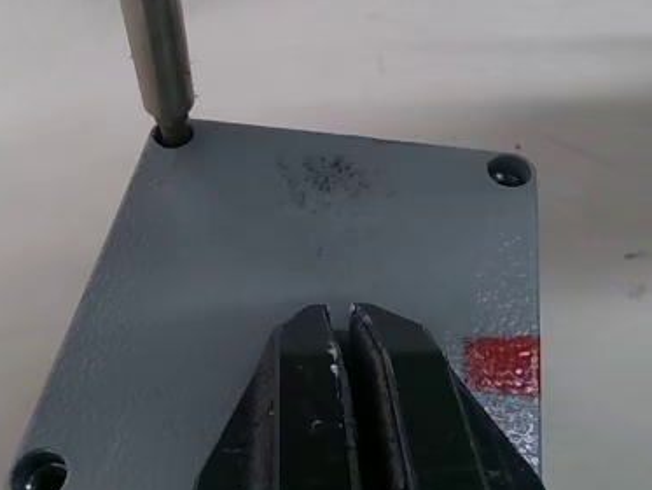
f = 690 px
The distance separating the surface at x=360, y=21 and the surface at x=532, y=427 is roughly 0.174 meters.
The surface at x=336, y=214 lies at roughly 0.117 meters from the camera.
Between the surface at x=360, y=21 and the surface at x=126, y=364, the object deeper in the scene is the surface at x=360, y=21.
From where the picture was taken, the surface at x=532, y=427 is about 0.096 meters away.
